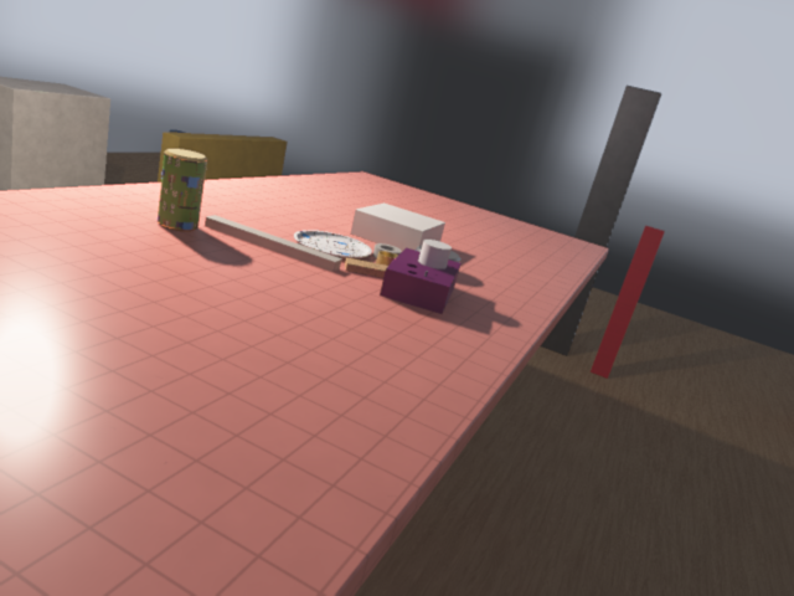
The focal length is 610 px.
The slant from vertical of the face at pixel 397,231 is 1°.
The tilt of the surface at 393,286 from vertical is 0°.
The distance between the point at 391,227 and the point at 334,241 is 12.4 cm.
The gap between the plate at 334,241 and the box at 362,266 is 2.1 cm.
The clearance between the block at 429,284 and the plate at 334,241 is 6.5 cm.
